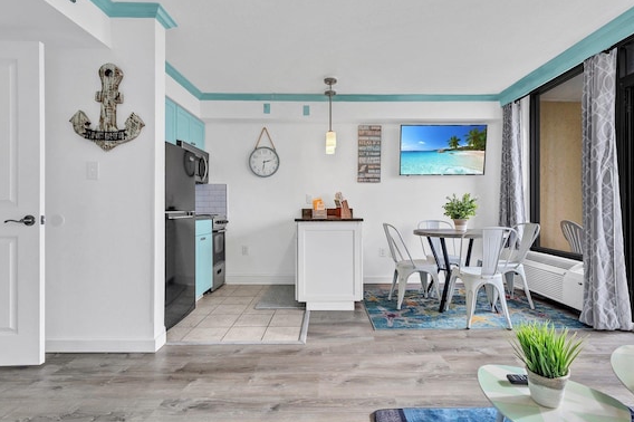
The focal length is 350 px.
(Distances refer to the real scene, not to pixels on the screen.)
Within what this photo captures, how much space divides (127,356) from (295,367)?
119 cm

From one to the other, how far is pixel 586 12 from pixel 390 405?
3.11 meters

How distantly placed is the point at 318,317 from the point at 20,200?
7.86ft

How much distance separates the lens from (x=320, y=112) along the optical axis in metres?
4.56

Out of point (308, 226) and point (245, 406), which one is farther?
point (308, 226)

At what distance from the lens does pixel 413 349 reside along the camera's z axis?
2.52m

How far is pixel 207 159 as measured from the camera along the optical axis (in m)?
4.67

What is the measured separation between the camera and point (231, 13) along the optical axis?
265cm

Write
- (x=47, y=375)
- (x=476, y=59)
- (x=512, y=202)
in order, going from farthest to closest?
(x=512, y=202) > (x=476, y=59) > (x=47, y=375)

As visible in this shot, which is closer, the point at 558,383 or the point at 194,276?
the point at 558,383

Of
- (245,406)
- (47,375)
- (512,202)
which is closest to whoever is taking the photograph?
(245,406)

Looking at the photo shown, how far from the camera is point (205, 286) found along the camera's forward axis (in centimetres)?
408

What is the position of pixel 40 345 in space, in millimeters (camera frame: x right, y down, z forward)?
(-1782, 870, 2349)

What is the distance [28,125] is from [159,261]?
120 cm

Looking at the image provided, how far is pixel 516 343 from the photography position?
7.95ft

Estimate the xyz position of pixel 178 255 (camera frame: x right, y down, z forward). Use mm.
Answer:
(-1202, 383, 3092)

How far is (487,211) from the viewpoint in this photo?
471 centimetres

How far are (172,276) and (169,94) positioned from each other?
6.21 ft

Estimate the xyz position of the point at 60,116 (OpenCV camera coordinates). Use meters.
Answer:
(-1.82, -0.67, 2.57)

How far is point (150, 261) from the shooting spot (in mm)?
2578

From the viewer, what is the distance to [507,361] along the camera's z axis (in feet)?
7.54

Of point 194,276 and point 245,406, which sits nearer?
point 245,406

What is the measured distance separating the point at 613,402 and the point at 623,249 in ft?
7.25
